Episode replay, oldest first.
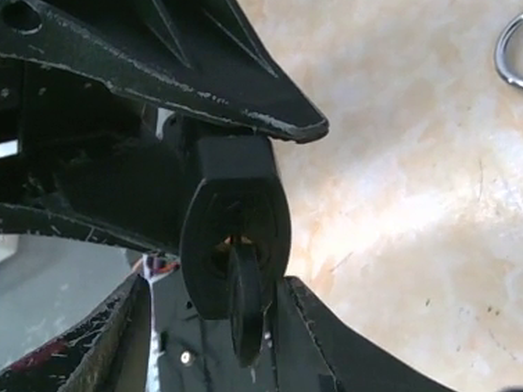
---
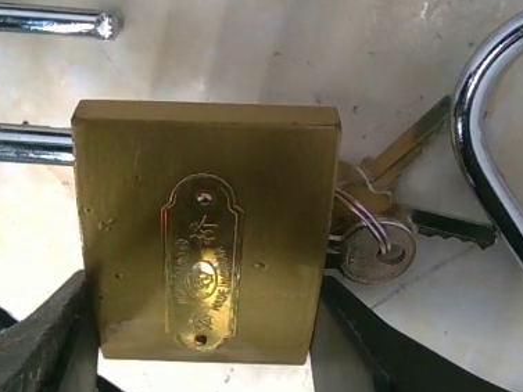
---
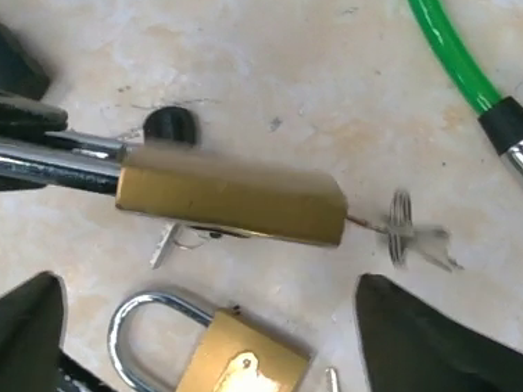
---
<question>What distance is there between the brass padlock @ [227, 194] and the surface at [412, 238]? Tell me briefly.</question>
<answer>It's about 0.184 metres.</answer>
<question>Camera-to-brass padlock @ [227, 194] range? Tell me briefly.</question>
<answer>It's roughly 0.115 metres from the lens.</answer>
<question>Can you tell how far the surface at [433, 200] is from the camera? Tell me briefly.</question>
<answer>About 0.280 metres from the camera.</answer>
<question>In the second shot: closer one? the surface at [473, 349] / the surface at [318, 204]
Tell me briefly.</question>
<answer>That's the surface at [318, 204].</answer>
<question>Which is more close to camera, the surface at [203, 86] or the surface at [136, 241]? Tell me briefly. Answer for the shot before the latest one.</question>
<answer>the surface at [136, 241]</answer>
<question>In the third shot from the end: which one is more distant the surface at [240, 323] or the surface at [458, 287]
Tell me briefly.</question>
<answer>Probably the surface at [458, 287].</answer>
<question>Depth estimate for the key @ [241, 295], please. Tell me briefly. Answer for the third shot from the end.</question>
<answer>Around 0.150 metres.</answer>
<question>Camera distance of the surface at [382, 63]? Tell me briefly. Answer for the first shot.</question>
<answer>Maybe 0.427 metres.</answer>
